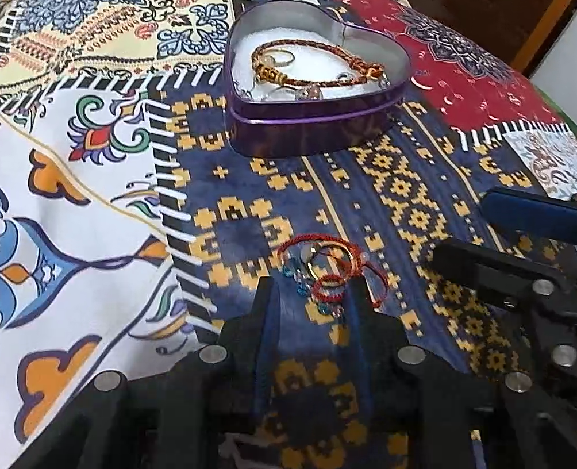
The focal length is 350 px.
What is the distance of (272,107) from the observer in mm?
141

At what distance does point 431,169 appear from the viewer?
0.548ft

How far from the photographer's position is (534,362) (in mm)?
77

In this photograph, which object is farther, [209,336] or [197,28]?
[197,28]

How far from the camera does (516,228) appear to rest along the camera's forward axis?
0.459 feet

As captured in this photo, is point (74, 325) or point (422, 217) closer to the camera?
point (74, 325)

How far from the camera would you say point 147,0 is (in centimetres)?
19.5

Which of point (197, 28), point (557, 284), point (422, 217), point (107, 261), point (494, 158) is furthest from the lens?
point (197, 28)

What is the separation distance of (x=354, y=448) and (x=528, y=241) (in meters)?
0.13

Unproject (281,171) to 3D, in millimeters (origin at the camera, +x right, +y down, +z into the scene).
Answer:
(-3, -29, 163)

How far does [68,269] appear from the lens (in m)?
0.11

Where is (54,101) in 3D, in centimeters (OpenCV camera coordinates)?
(-12.6, -6.6, 14.8)

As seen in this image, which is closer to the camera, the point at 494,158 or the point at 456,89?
the point at 494,158

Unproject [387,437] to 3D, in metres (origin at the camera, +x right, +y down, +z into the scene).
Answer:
(0.033, 0.073, 0.107)

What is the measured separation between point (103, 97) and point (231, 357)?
155mm

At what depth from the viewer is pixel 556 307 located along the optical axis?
0.264 ft

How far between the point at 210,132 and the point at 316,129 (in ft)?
0.18

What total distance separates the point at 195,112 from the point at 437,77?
0.523ft

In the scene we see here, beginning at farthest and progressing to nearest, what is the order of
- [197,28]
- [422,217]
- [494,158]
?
[197,28] → [494,158] → [422,217]

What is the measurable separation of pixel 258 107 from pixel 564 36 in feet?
3.88

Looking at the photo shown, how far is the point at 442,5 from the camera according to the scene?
1654 mm

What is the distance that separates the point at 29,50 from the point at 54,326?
18.5 cm

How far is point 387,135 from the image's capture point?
17.8cm
